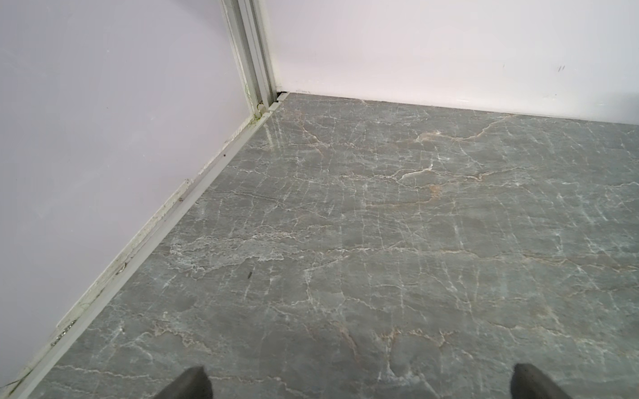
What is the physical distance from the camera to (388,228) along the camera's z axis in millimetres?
252

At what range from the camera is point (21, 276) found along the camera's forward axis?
0.25 m

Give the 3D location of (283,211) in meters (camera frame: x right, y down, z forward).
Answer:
(-0.031, 0.011, 0.282)

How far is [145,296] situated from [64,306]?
0.330 feet

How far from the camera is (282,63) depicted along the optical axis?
46.6 centimetres

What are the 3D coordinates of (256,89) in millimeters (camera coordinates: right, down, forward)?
(-90, -152, 472)

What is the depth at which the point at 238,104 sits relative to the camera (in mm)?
456

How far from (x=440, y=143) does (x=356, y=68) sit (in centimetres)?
17.1

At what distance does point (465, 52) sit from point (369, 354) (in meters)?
0.35

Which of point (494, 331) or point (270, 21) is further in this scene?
point (270, 21)

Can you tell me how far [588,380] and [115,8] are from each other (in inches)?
17.17

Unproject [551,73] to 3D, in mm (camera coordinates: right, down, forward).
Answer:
(285, -144, 346)

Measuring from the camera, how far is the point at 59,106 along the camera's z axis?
26.2 centimetres

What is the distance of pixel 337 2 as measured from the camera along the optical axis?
0.39 metres

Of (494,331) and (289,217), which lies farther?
(289,217)

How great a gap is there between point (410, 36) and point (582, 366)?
1.189 feet

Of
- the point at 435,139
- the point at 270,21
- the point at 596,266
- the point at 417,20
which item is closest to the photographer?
the point at 596,266

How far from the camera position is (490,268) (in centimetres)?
21.2

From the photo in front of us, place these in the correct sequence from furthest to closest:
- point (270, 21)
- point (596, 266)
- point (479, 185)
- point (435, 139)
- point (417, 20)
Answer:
point (270, 21), point (417, 20), point (435, 139), point (479, 185), point (596, 266)

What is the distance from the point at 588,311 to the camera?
7.05 inches

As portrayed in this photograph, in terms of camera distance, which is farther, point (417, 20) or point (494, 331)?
point (417, 20)

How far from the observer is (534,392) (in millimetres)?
75

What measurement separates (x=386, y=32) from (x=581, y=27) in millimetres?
219
